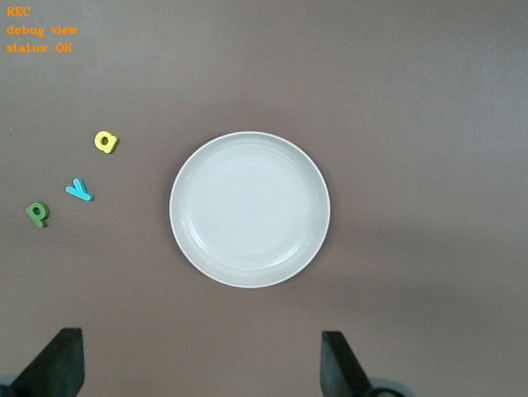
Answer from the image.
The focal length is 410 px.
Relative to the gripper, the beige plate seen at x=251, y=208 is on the right.
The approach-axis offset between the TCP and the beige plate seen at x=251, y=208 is 36.0 cm.
